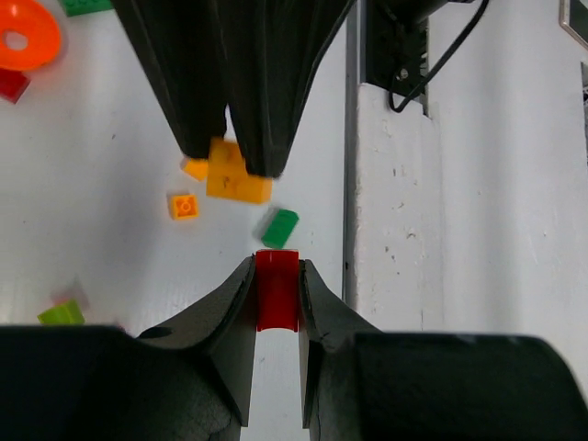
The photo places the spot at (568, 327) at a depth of 53.5 cm.
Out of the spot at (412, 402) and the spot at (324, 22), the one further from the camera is the spot at (324, 22).
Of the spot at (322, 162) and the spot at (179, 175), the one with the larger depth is the spot at (322, 162).
